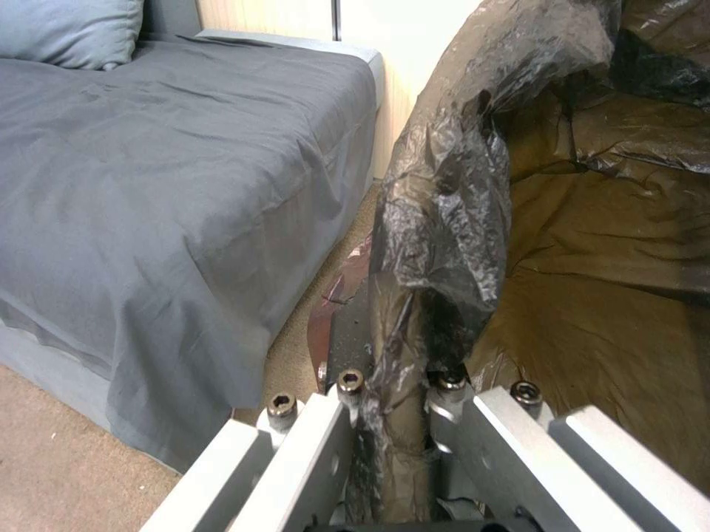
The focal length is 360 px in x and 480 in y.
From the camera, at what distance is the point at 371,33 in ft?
2.844

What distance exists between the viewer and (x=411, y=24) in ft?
2.710

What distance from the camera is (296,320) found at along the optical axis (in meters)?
0.711

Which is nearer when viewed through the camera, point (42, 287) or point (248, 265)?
point (42, 287)

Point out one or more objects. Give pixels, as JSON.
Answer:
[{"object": "black bag liner", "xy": [436, 244]}]

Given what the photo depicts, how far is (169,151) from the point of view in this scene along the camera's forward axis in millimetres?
505

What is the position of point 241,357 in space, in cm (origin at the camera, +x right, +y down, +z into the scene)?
(-12.7, 7.3, 41.3)

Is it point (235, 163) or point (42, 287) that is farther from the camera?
point (235, 163)

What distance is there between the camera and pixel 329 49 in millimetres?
844

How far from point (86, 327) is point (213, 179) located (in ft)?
0.612

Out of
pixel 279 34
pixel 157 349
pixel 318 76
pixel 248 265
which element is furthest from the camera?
pixel 279 34

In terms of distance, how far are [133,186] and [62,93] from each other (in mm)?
376

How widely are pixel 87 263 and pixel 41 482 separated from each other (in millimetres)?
313

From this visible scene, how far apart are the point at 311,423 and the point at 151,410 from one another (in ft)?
1.057

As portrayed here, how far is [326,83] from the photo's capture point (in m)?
0.696

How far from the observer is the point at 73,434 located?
54.3cm

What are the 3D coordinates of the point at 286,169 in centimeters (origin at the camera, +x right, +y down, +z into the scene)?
(-9.7, -11.2, 52.7)

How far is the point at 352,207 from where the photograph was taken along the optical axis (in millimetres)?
743
